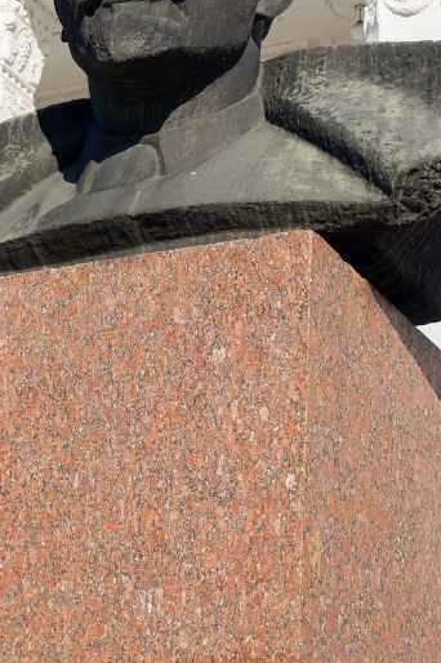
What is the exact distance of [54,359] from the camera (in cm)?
272

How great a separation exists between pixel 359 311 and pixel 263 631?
0.60m

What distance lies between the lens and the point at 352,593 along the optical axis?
2.58 m

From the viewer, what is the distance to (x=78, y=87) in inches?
612

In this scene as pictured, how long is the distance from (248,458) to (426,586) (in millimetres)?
587

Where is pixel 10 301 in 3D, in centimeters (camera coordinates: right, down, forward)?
(-34, -5, 280)

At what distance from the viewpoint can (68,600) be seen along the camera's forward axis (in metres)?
2.53

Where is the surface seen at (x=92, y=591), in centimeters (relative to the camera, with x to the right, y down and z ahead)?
(-19, 38, 252)

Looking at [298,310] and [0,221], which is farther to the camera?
[0,221]

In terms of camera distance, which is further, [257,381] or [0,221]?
[0,221]

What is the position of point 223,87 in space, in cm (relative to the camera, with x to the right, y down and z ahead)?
(1, -43, 303)

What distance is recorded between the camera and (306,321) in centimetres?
256

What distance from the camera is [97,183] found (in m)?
3.04

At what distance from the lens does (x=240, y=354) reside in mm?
2582

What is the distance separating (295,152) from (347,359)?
42 centimetres

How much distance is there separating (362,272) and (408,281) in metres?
0.09

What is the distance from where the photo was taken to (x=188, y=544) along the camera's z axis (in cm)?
249

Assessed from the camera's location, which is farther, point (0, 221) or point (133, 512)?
point (0, 221)

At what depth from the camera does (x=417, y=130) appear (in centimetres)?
280

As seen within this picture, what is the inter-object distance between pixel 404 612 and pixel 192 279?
2.14 feet

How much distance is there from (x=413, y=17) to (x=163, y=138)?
8.44 meters
